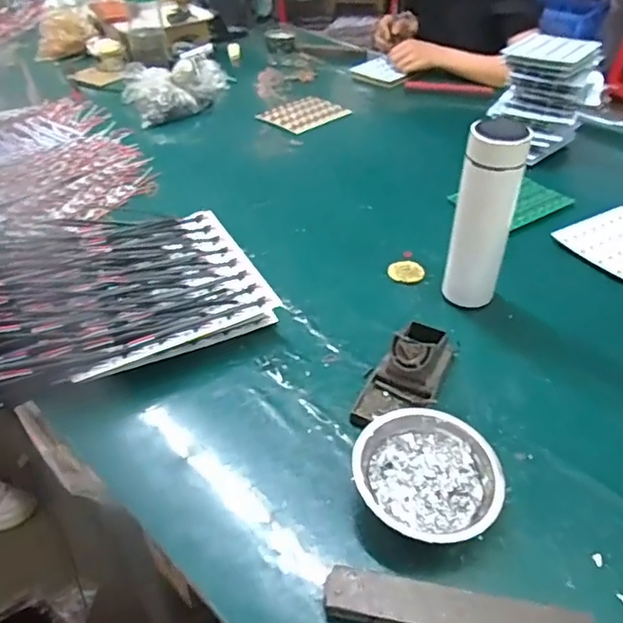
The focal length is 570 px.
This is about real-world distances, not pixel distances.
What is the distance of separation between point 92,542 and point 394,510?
716mm

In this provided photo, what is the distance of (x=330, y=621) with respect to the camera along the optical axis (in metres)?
0.436

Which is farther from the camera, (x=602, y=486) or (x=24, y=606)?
(x=24, y=606)

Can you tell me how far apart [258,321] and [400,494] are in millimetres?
280

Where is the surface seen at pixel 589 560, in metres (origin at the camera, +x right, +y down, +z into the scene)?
(0.235, 0.210, 0.483)

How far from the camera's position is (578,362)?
67.2 cm

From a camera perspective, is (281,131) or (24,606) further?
(281,131)

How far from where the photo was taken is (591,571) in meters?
0.475

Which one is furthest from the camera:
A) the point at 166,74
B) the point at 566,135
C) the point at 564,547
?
the point at 166,74

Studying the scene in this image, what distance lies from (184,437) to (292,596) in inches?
7.46

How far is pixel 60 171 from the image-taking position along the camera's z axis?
2.918 feet

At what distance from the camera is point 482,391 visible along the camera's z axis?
24.63 inches

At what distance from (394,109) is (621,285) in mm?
720

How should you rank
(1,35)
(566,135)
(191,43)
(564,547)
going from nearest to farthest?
(564,547), (1,35), (566,135), (191,43)

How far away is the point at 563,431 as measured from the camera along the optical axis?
59.2cm

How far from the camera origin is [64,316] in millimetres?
602

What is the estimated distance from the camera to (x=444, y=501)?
51.5 cm

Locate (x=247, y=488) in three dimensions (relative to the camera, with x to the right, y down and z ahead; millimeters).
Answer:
(-60, 165, 533)

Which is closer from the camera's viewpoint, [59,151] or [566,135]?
[59,151]

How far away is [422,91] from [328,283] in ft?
2.583

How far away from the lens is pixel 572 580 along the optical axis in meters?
0.471

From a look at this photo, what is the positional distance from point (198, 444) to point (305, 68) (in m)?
1.136

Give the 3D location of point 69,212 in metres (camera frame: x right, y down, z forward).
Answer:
(-0.366, -0.150, 0.867)
